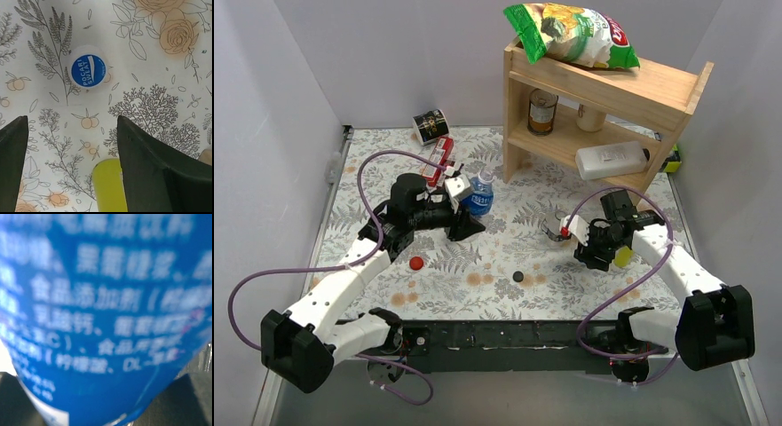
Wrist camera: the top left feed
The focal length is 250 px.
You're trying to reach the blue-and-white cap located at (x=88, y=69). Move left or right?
The answer is right.

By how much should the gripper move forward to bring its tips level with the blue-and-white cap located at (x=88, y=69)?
Approx. 4.4 cm.

